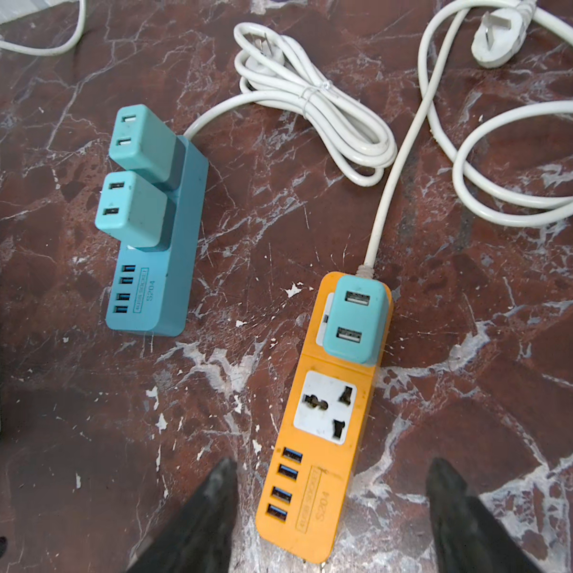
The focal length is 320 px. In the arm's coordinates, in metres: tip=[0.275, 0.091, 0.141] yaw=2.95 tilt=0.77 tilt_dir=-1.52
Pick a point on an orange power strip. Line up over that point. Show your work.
Orange power strip: at (323, 422)
Going straight down, the gripper lands at: (375, 425)
Gap right in the image: about -0.028 m
Gap up in the image: about 0.004 m
Image right, in the arm's axes = (cos(yaw), sin(yaw)) = (cos(2.95), sin(2.95)) = (-0.982, 0.190)
Image up, in the arm's axes = (-sin(yaw), cos(yaw)) = (-0.190, -0.982)
Move = gap right * image right + gap up * image up = -0.028 * (-0.982, 0.190) + 0.004 * (-0.190, -0.982) = (0.027, -0.009) m
New position = tip + move = (0.275, 0.091) + (0.027, -0.009) = (0.302, 0.082) m
Length of the move = sqrt(0.027^2 + (-0.009)^2) = 0.028 m
Lined up before the move (within 0.02 m)? 0.028 >= 0.02, so no
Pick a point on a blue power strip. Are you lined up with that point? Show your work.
Blue power strip: at (166, 287)
Going straight down, the gripper lands at: (375, 425)
Gap right in the image: about -0.156 m
Gap up in the image: about 0.093 m
Image right, in the arm's axes = (cos(yaw), sin(yaw)) = (cos(2.95), sin(2.95)) = (-0.982, 0.190)
Image up, in the arm's axes = (-sin(yaw), cos(yaw)) = (-0.190, -0.982)
Move = gap right * image right + gap up * image up = -0.156 * (-0.982, 0.190) + 0.093 * (-0.190, -0.982) = (0.136, -0.121) m
New position = tip + move = (0.275, 0.091) + (0.136, -0.121) = (0.411, -0.030) m
Length of the move = sqrt(0.136^2 + (-0.121)^2) = 0.182 m
Lined up (within 0.02 m)? 0.182 >= 0.02, so no
